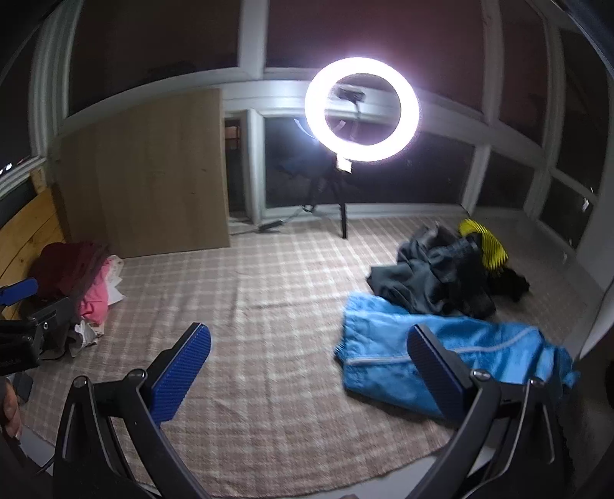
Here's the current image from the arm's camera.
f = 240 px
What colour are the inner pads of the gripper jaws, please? Blue
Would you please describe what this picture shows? A wide-angle view past black gripper jaws shows a checked cloth surface with folded and heaped fabric items on it, and a lit ring light on a stand in front of dark windows.
nearer the camera? the point at pixel 390,377 or pixel 250,437
Reply in plain English. Of the point at pixel 390,377 and pixel 250,437, the camera is closer to pixel 250,437.
distance camera pixel 466,306
Reply in plain English. The distance from the camera to pixel 466,306 is 362 mm.
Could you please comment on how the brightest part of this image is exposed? The glowing ring is overexposed to plain white, with a hazy glow around it.
